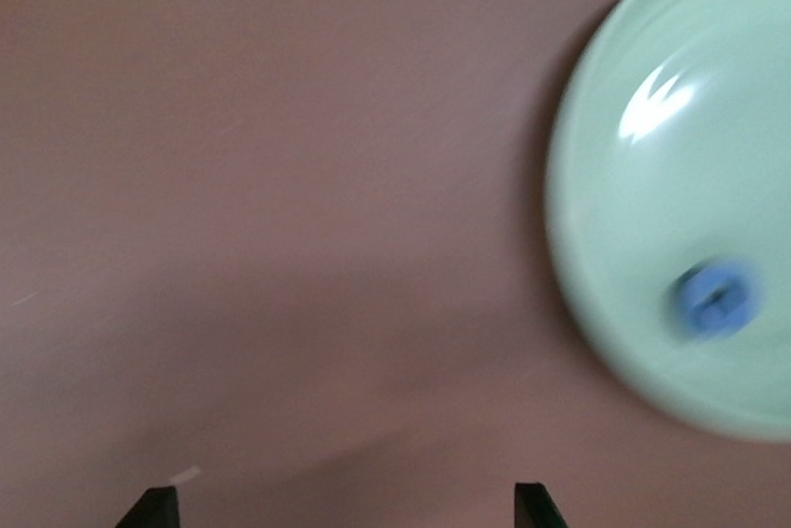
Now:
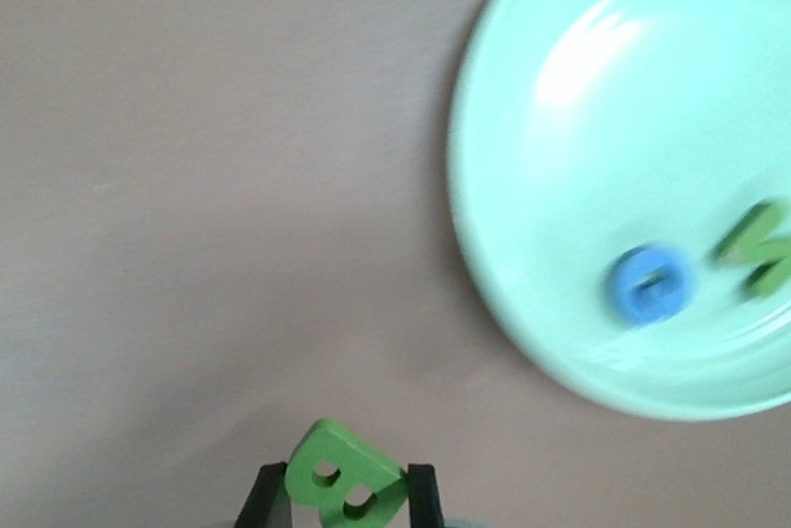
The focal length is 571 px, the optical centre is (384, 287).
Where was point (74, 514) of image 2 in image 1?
[129, 430]
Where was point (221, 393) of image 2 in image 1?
[288, 338]
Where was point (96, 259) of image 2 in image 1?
[200, 193]
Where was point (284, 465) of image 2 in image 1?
on the gripper
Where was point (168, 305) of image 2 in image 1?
[256, 246]
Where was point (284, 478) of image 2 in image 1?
on the gripper
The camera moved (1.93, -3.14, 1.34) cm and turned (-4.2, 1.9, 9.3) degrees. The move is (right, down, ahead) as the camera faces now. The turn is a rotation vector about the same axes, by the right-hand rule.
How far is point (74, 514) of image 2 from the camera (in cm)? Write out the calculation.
Same point in image 1: (129, 430)
Lens distortion: small
With the camera's turn undone = (129, 430) rotated by (4.2, -1.9, -9.3) degrees = (134, 429)
Disparity in y = 429 - 514 = -85 px
Pixels from centre = 429 - 287 = 142 px
Depth = (focal length * move down - pixels from centre * move ahead) / disparity = (571 * (-3.14) - 142 * 1.34) / (-85) = (-1792.94 - 190.28) / (-85) = -1983.22 / (-85) = 23.3 cm
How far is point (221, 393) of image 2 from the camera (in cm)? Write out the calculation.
Same point in image 1: (288, 338)
Lens distortion: small
With the camera's turn undone = (288, 338) rotated by (4.2, -1.9, -9.3) degrees = (275, 313)
Disparity in y = 313 - 393 = -80 px
Pixels from centre = 313 - 287 = 26 px
Depth = (focal length * move down - pixels from centre * move ahead) / disparity = (571 * (-3.14) - 26 * 1.34) / (-80) = (-1792.94 - 34.84) / (-80) = -1827.78 / (-80) = 22.8 cm
